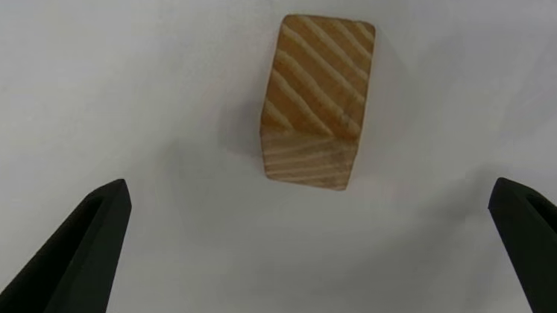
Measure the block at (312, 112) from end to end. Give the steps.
Physical size ~ 4.8 cm
Endpoints: (302, 184), (327, 18)
Size in the image = sqrt((327 - 302)**2 + (184 - 18)**2) = 168 px
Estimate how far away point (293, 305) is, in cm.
17.3
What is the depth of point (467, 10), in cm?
12.4
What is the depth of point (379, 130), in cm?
14.1
